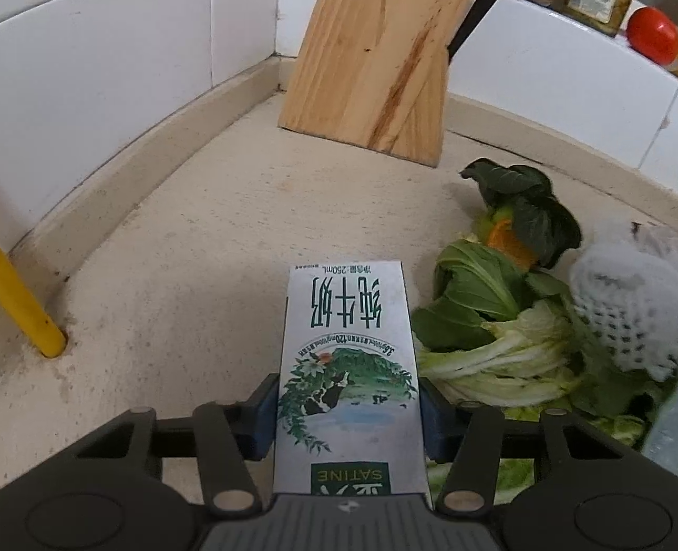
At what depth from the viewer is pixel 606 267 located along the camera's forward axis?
0.19 meters

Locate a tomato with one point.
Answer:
(653, 34)

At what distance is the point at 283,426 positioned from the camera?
0.11 metres

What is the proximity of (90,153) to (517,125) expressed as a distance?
15.27 inches

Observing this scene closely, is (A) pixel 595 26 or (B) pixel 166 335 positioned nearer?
(B) pixel 166 335

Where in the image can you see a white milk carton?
(345,349)

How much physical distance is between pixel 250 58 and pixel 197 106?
0.11 meters

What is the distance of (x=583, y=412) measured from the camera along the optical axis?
0.16 meters

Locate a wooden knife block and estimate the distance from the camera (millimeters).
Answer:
[377,50], 273 millimeters

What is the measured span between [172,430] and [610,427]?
186mm

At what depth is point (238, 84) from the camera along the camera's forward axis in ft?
1.12

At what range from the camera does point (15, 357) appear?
0.17 meters

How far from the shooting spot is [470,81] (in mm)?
359

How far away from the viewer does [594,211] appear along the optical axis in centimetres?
33.2

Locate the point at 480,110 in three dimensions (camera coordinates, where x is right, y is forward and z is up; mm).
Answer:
(146, 363, 174)

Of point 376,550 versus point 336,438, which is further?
point 336,438

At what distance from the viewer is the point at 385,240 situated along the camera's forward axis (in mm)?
263

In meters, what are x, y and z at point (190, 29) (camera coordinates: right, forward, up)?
(-0.121, 0.255, 0.201)

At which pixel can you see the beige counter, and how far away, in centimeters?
(177, 265), 22.9 centimeters

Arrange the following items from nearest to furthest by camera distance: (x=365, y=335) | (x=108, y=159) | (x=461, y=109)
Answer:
(x=365, y=335) → (x=108, y=159) → (x=461, y=109)

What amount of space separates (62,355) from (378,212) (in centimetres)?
23.0

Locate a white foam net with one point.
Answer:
(629,307)
